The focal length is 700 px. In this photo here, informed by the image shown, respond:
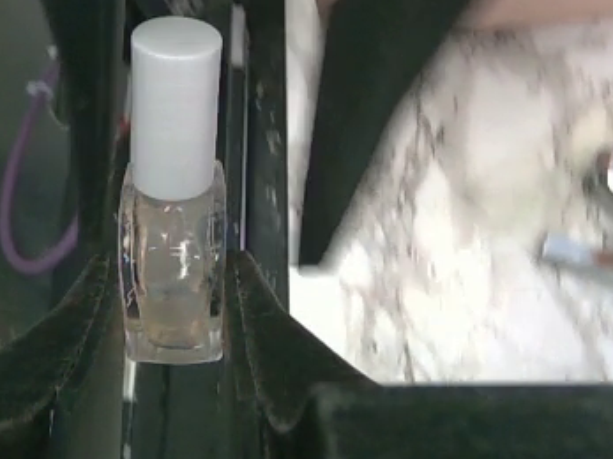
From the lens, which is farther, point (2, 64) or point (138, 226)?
point (2, 64)

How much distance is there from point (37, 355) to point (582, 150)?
0.432 metres

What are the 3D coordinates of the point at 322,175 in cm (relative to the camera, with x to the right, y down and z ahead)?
(0.3, -1.1, 13.6)

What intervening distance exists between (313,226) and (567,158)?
35.6 centimetres

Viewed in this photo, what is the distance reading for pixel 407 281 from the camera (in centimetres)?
43.1

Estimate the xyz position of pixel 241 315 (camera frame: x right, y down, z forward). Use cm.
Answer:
(-1.0, 1.3, 10.4)

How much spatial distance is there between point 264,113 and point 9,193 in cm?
18.9

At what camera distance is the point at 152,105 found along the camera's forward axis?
114 mm

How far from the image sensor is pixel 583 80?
48.2 cm

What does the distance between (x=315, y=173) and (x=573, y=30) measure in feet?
1.395

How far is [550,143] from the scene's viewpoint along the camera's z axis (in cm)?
46.4

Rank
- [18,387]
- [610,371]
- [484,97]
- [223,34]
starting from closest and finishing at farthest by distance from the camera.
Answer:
[18,387] < [610,371] < [484,97] < [223,34]

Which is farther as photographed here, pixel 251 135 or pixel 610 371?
pixel 251 135

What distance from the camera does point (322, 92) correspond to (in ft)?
0.442

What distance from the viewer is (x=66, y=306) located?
106 mm

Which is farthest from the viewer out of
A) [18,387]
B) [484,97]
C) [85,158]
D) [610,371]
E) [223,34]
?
[223,34]

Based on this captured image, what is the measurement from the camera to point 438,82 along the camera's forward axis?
0.490 meters

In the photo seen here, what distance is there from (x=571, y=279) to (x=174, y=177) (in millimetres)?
350

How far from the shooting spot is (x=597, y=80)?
481mm

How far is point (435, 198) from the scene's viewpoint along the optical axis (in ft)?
1.485

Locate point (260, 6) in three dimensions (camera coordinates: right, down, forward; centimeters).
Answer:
(-3.6, -17.6, 53.7)

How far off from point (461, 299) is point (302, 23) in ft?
0.784
